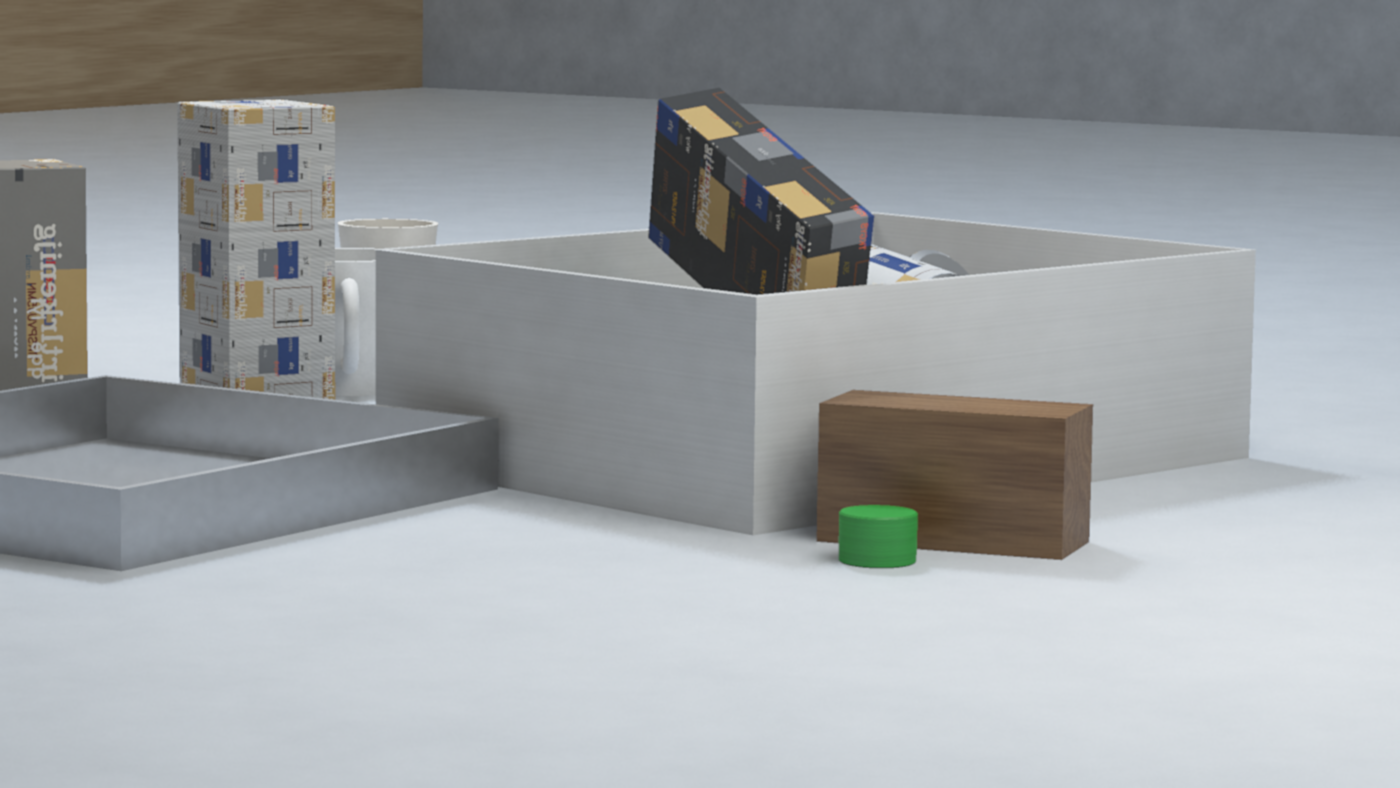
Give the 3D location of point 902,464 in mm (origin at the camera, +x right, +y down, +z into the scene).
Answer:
(99, 35, 1812)

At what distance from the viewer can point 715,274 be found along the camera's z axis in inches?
78.35

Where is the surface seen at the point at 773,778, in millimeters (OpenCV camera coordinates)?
(27, 140, 1344)

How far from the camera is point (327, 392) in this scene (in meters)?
2.241

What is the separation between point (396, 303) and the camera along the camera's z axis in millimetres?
2037

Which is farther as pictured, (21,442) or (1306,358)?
(1306,358)

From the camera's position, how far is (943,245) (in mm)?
2274

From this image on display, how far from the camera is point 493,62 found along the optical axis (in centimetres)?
579.5

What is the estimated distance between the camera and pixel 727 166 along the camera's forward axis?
1.954 m

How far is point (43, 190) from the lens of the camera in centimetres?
214.1

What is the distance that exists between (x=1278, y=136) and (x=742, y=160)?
309.6 centimetres

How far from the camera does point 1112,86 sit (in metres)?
5.200

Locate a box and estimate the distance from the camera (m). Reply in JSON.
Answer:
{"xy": [257, 246], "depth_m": 2.204}

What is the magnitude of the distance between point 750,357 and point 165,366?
2.403 ft

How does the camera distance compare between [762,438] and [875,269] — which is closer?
[762,438]

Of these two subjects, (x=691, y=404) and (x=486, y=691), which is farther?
(x=691, y=404)

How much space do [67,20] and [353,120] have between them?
0.468 metres

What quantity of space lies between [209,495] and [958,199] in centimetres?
216.9

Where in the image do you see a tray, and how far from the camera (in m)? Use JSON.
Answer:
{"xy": [209, 436], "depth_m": 2.080}
